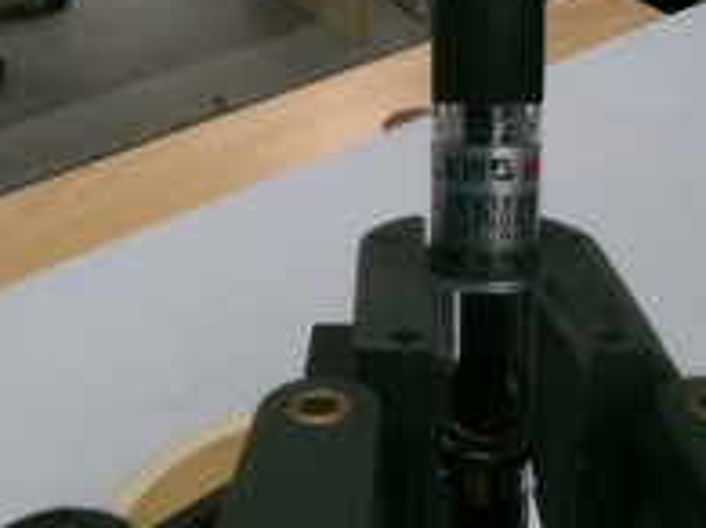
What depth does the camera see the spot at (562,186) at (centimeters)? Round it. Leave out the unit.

41

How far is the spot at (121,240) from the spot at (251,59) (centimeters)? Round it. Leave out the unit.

143

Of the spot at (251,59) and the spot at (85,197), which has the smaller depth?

spot at (85,197)

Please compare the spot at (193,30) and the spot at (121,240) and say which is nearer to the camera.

spot at (121,240)

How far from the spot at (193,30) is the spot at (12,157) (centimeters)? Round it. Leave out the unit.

56

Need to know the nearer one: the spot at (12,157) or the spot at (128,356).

spot at (128,356)

